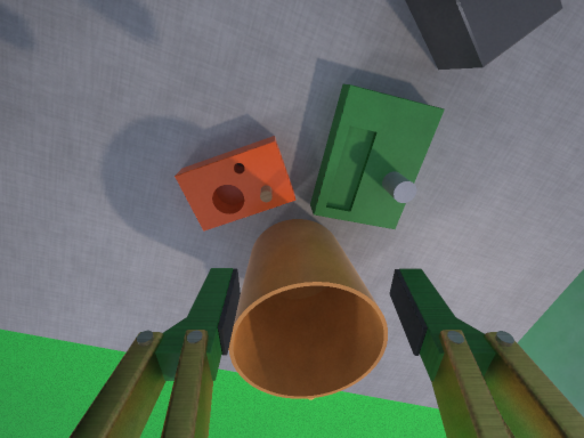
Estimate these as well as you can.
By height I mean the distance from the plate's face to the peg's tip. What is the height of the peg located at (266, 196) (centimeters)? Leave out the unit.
1.2
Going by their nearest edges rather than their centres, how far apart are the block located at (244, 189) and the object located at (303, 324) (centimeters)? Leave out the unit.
2.1
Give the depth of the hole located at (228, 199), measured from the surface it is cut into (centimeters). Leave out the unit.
1.9
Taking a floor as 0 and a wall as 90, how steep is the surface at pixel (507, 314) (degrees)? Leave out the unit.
0
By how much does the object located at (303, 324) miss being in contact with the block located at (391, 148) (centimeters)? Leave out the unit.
1.2
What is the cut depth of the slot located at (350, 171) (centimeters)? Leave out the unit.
0.5
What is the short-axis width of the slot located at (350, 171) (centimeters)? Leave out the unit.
2.1
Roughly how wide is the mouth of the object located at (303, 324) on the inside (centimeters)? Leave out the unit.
9.5
